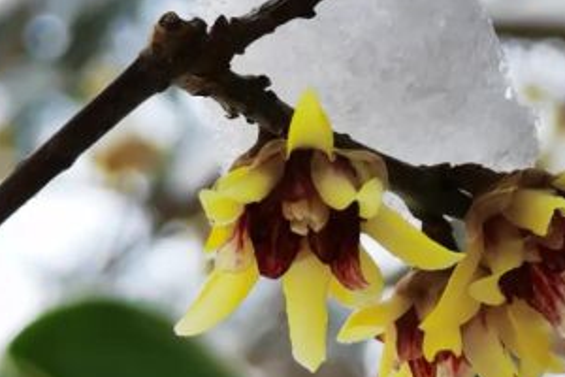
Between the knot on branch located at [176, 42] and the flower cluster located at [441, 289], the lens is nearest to the knot on branch.
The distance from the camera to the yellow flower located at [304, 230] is 20.3 cm.
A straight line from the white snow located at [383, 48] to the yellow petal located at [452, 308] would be 3.3 cm long.
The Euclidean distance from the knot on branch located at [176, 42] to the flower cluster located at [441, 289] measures 4.4 cm.
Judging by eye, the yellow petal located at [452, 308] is 20.1 cm from the camera.
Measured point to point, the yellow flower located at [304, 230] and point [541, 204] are 2.5 cm apart.
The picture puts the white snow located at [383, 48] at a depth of 21.8 cm.
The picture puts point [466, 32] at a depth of 22.0 cm.
